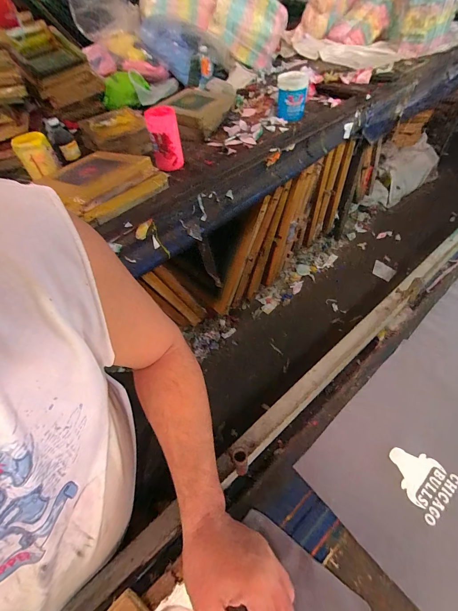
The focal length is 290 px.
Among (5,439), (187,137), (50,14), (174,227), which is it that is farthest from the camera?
(50,14)

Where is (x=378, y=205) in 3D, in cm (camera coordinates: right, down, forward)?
(111.2, -74.2, 215.0)

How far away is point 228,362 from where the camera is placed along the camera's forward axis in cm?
157.2

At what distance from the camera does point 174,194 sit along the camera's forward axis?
0.89m

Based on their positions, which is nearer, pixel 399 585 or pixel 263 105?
pixel 399 585

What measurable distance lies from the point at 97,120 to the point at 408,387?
1375mm

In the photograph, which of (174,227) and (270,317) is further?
(270,317)

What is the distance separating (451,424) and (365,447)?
14.8cm

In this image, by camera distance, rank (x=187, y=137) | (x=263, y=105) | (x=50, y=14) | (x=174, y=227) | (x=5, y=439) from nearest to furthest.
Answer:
(x=5, y=439) < (x=174, y=227) < (x=187, y=137) < (x=263, y=105) < (x=50, y=14)

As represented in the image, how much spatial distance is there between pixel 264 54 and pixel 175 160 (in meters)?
1.07

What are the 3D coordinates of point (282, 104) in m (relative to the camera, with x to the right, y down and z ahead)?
(0.217, -0.819, 1.180)

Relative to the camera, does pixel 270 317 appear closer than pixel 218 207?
No

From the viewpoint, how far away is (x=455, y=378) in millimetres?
509

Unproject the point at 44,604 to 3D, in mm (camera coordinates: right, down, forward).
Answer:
(-200, 324, 314)

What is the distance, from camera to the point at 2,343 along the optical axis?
0.706 ft

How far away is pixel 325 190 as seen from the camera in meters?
1.57

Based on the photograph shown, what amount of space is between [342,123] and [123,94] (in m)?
0.99

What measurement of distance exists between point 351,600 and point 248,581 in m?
0.15

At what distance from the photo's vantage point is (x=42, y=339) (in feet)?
0.78

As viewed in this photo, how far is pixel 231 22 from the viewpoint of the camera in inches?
55.16

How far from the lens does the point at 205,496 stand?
34.9 centimetres

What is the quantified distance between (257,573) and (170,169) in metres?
1.03

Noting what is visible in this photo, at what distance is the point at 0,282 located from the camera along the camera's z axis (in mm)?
209
